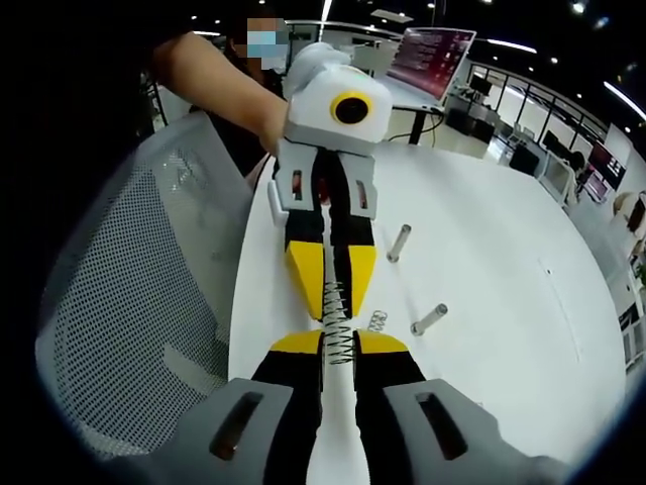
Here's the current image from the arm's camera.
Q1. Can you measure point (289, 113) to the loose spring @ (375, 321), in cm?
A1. 20.9 centimeters

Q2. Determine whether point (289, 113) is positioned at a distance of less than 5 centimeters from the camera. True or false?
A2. false

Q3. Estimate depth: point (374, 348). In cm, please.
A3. 8.5 centimeters

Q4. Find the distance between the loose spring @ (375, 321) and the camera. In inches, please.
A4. 8.3 inches

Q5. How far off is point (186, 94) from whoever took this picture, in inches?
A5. 7.3 inches

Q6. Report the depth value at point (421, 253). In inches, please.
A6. 11.4 inches

